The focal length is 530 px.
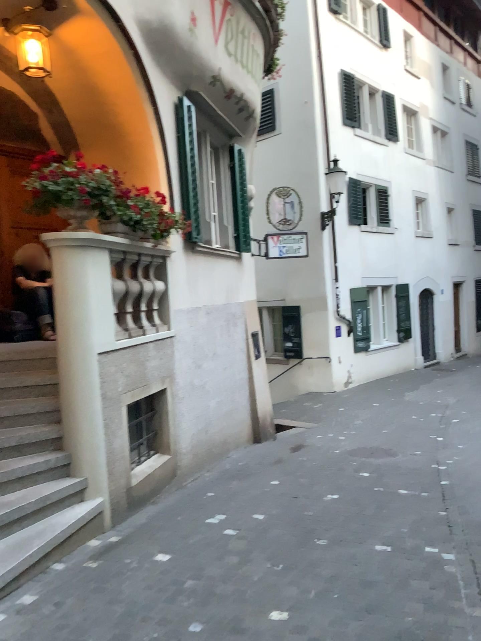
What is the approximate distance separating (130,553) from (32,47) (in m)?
3.79

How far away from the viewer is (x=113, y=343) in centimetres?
432

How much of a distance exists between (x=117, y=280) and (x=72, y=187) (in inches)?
41.4

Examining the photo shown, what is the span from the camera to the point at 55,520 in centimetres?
359

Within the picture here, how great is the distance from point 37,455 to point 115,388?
0.78m

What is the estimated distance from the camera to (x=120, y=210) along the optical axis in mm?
4391

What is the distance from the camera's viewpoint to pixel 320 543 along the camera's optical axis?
3760 mm

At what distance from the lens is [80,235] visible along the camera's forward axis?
4.02 m

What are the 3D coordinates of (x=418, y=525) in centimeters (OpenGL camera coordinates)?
(137, -163, -411)

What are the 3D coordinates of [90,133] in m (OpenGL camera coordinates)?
(-1.15, 1.40, -4.14)

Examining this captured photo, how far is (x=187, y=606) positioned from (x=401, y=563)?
1440 millimetres

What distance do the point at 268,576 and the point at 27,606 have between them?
4.48 feet

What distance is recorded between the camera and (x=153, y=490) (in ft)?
15.8

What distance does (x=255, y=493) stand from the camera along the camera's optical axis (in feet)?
16.2

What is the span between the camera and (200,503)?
465 centimetres

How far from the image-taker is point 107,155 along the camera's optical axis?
4.11 meters

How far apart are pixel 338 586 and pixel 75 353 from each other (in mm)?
2422

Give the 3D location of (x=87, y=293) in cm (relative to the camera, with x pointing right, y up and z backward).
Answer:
(-114, 15, -403)
